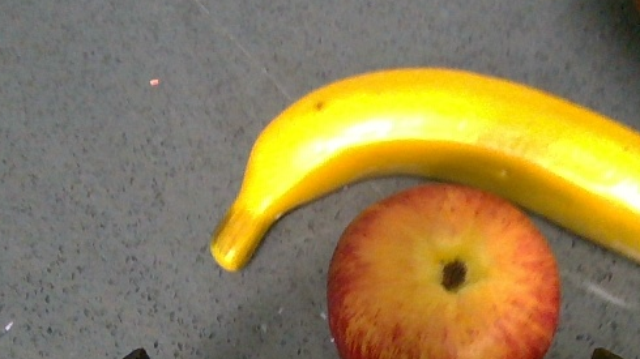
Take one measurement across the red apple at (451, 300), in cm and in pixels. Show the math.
True span ≈ 6.1 cm
Edge pixels: (328, 300), (559, 300)
Span in pixels = 559 - 328 = 231 px
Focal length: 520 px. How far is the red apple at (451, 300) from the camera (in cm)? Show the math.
Depth = focal length * true span / span in pixels = 520 * 6.1 / 231 = 13.7 cm
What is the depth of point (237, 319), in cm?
20.4
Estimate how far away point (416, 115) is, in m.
0.190
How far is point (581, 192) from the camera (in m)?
0.178
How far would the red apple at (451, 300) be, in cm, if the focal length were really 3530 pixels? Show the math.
Depth = focal length * true span / span in pixels = 3530 * 6.1 / 231 = 93.2 cm
